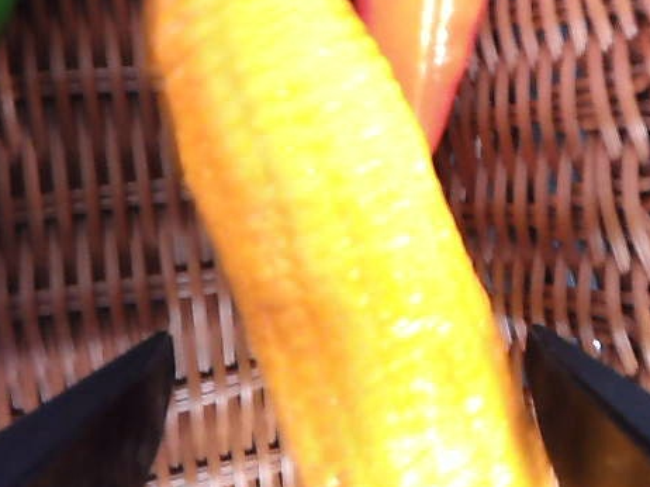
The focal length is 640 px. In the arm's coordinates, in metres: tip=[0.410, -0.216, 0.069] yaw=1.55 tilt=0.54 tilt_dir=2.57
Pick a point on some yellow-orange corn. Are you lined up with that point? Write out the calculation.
Yellow-orange corn: at (329, 277)
Spot straight below the gripper: (357, 345)
Offset right in the picture ≈ -0.008 m
Offset up in the picture ≈ 0.014 m
Picture right, in the arm's axes = (cos(yaw), sin(yaw)) = (cos(1.55), sin(1.55)) = (0.021, 1.000)
Picture up, in the arm's axes = (-sin(yaw), cos(yaw)) = (-1.000, 0.021)
Move = offset right × picture right + offset up × picture up = -0.008 × (0.021, 1.000) + 0.014 × (-1.000, 0.021) = (-0.014, -0.008) m
New position = tip + move = (0.410, -0.216) + (-0.014, -0.008) = (0.396, -0.224) m
Distance to move = √((-0.014)² + (-0.008)²) = 0.016 m
Lined up (within 0.02 m)? 0.016 < 0.02, so yes
